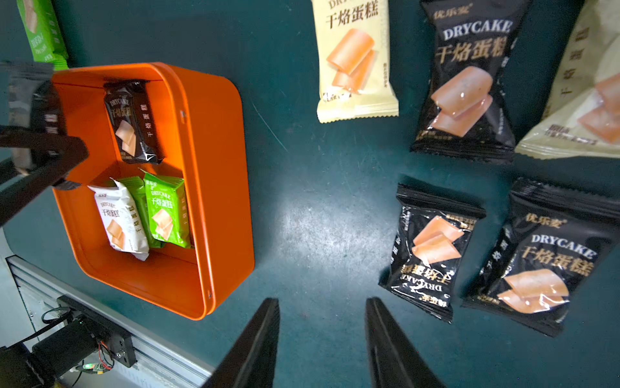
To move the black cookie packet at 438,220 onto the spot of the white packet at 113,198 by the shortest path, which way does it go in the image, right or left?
left
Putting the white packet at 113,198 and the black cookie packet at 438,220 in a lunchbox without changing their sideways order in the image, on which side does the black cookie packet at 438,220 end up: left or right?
right
